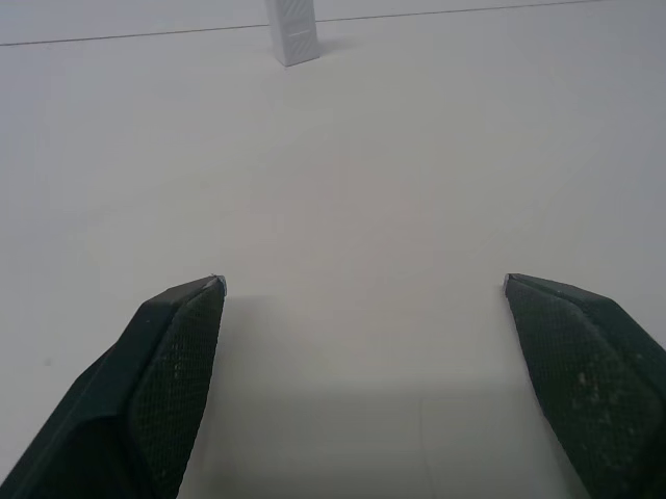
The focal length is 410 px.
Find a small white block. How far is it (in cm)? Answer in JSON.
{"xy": [289, 16], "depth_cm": 17.9}
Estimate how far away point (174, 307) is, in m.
0.074
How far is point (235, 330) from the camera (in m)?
0.101
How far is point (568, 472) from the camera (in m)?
0.081
